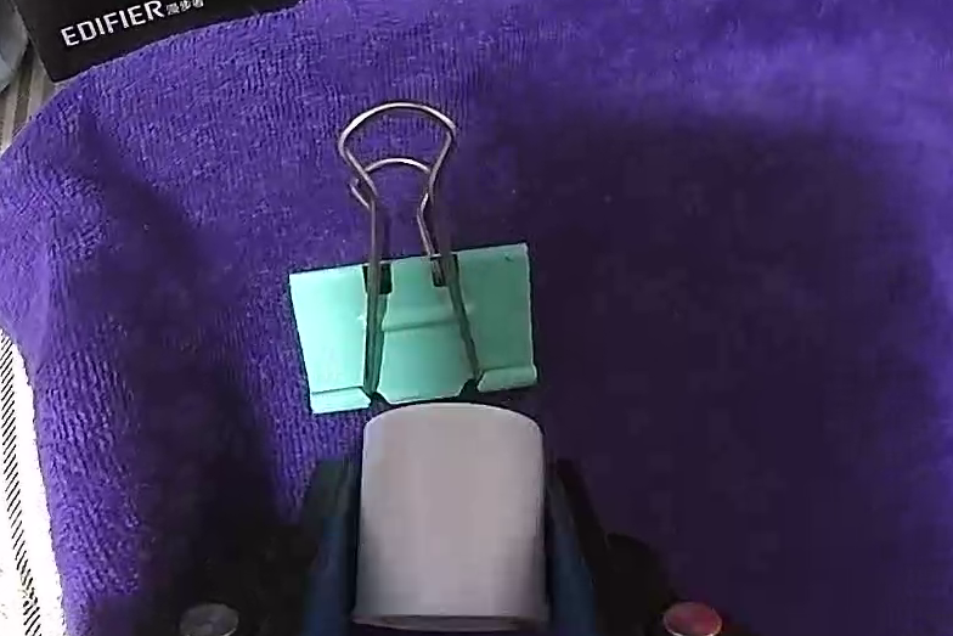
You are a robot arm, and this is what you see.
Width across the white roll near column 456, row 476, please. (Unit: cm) 2.6
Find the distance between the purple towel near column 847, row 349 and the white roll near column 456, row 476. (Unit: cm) 9.2
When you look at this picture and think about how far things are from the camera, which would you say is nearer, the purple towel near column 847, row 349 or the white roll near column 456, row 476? white roll
